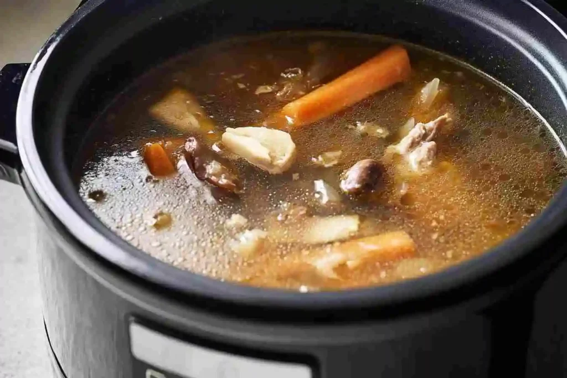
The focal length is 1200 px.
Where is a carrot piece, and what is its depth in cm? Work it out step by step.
Location: (350, 87)
Opposite edges: (288, 120), (408, 57)
Size in the image = sqrt((408 - 288)^2 + (120 - 57)^2) = 136 px
Actual size: about 7.8 cm
Depth = focal length * actual size / size in the image = 1200 * 7.8 / 136 = 68.8 cm
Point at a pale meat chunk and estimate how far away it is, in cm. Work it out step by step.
Location: (262, 147)
Opposite edges: (222, 134), (294, 158)
Size in the image = sqrt((294 - 222)^2 + (158 - 134)^2) = 76 px
Actual size: about 4.1 cm
Depth = focal length * actual size / size in the image = 1200 * 4.1 / 76 = 64.7 cm
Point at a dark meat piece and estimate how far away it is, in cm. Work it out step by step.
Location: (210, 166)
Opposite edges: (185, 144), (239, 191)
Size in the image = sqrt((239 - 185)^2 + (191 - 144)^2) = 72 px
Actual size: about 3.8 cm
Depth = focal length * actual size / size in the image = 1200 * 3.8 / 72 = 63.3 cm
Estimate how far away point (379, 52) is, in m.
0.725
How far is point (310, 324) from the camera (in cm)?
49.4
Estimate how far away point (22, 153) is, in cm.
55.0
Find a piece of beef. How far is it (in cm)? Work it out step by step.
Location: (422, 144)
Opposite edges: (408, 164), (445, 114)
Size in the image = sqrt((445 - 408)^2 + (164 - 114)^2) = 62 px
Actual size: about 3.4 cm
Depth = focal length * actual size / size in the image = 1200 * 3.4 / 62 = 65.8 cm
